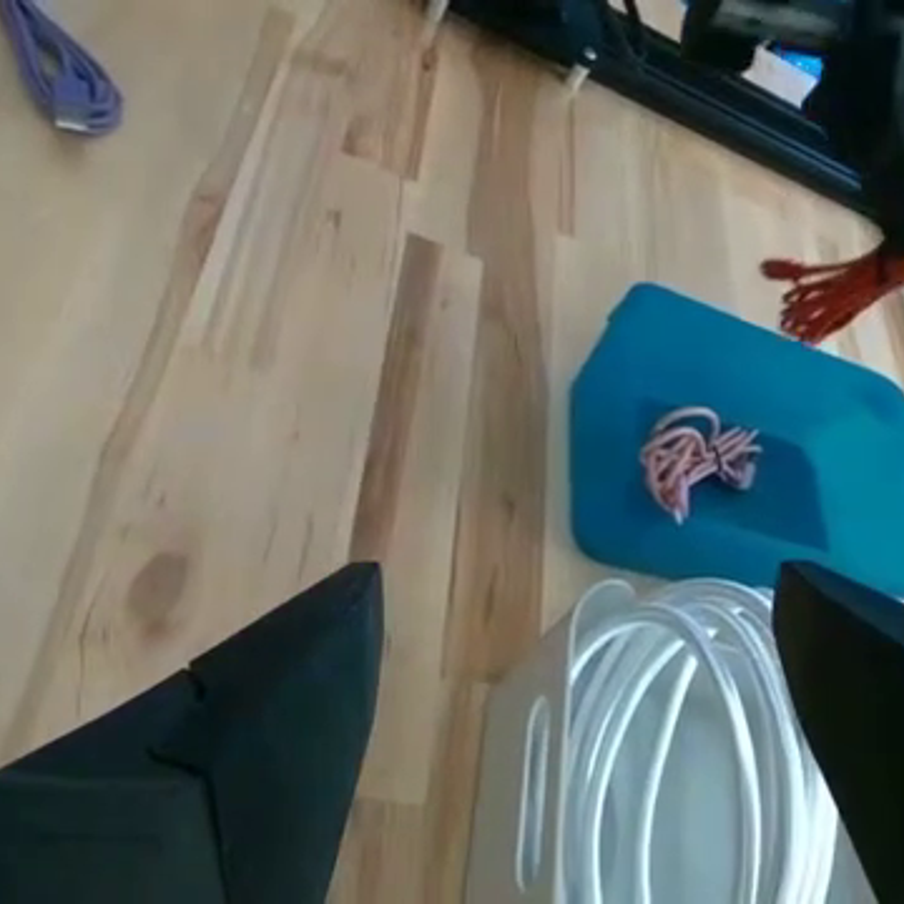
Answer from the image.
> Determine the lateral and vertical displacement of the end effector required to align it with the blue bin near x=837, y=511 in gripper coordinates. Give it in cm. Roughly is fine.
17 right, 13 down
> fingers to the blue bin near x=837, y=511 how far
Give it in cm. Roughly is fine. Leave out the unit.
39
